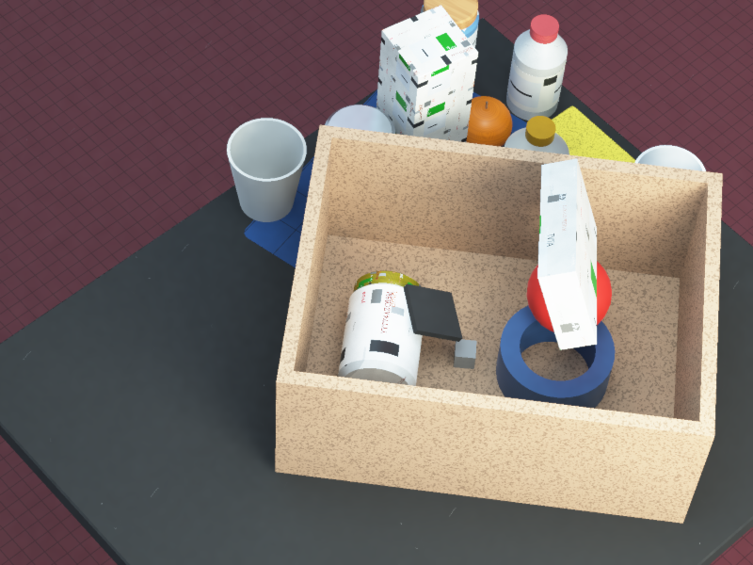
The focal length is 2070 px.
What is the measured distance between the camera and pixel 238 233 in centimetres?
218.2

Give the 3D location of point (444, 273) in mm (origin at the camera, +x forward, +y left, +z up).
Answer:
(2161, -71, 9)

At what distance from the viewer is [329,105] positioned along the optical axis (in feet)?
10.135

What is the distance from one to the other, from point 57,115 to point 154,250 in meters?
0.946

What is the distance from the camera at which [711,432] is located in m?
1.875

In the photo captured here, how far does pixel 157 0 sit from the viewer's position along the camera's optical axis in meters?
3.189

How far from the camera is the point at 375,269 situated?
7.086 ft

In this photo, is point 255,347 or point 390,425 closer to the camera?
point 390,425

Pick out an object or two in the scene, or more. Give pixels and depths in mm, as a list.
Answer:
- block (465, 354): 2082 mm
- tile (432, 313): 2051 mm

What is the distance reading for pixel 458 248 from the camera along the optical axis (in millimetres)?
2174

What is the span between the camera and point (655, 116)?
10.191ft

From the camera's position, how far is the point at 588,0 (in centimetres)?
322.9

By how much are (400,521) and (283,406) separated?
0.589ft

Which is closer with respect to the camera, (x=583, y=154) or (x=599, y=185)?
(x=599, y=185)

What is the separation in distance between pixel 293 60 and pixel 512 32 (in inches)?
13.48

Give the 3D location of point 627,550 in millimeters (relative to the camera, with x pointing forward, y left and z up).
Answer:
(1995, -242, -258)

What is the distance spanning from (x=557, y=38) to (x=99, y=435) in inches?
25.36

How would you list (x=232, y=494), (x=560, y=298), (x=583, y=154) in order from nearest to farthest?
(x=560, y=298), (x=232, y=494), (x=583, y=154)
